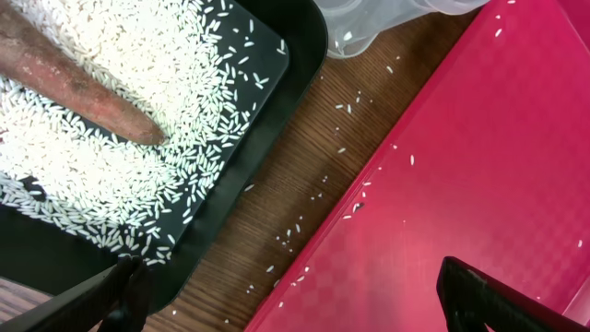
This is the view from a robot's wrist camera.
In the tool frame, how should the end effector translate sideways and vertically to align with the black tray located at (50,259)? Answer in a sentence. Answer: The in-plane displacement from the gripper axis to the black tray located at (50,259) amounts to 12.7 centimeters left and 3.9 centimeters down.
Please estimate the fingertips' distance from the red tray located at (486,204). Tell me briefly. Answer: 22.5 centimeters.
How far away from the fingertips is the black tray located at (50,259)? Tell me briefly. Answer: About 14.0 centimeters from the black tray located at (50,259).
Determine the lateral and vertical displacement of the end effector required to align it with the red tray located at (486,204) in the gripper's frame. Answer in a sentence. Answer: The sideways and vertical offset from the gripper's axis to the red tray located at (486,204) is 16.2 centimeters right and 6.7 centimeters down.
